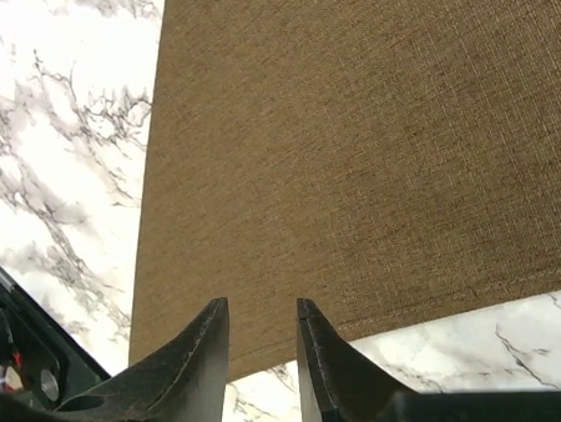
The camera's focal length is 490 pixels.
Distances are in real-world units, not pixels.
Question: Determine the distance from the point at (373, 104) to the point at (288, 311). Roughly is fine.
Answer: roughly 0.11 m

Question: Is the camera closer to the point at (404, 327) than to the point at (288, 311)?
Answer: yes

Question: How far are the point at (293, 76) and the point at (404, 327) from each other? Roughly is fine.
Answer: roughly 0.13 m

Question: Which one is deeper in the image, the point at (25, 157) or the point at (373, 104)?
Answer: the point at (25, 157)

